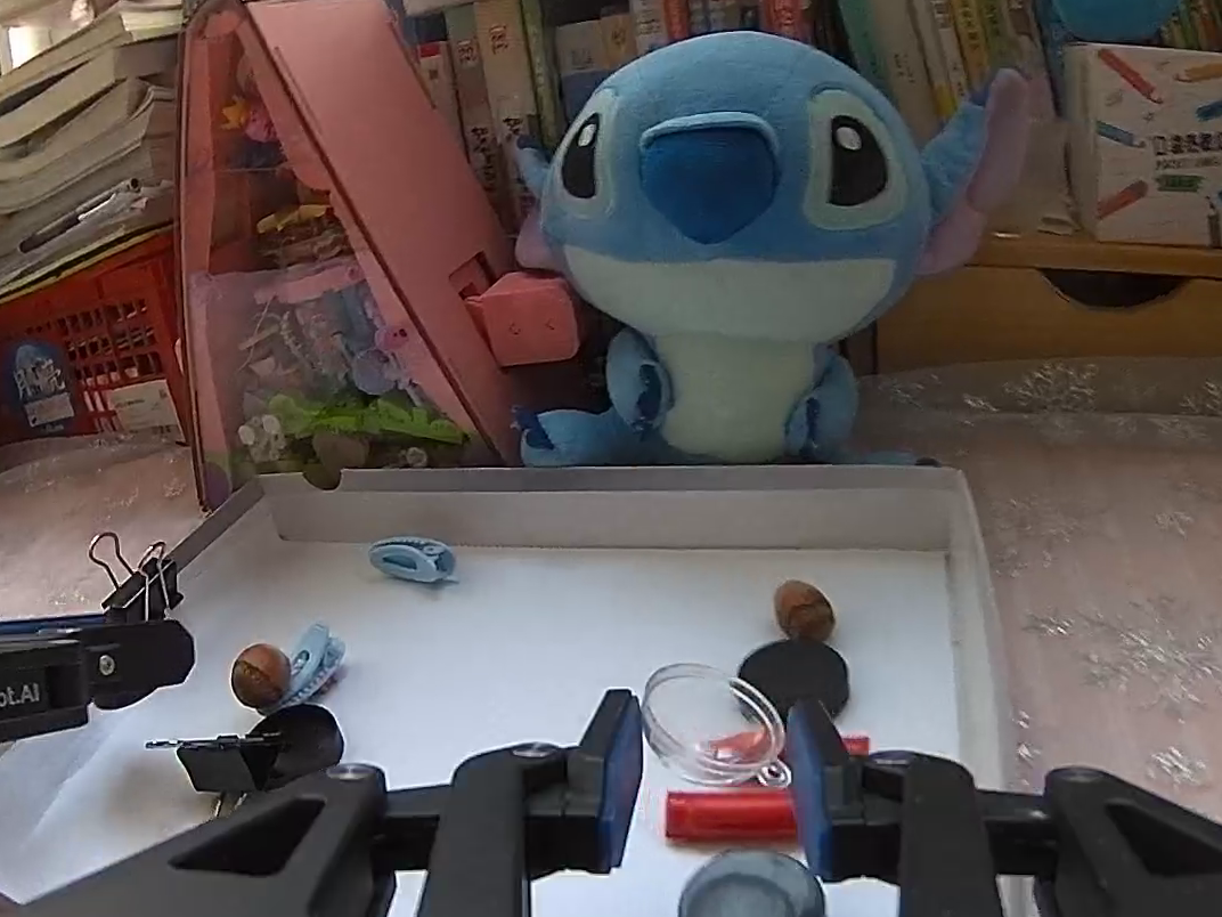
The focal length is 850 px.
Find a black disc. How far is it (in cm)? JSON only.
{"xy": [789, 671], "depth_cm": 25.0}
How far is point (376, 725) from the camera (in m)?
0.249
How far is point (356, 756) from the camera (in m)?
0.238
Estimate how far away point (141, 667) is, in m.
0.192
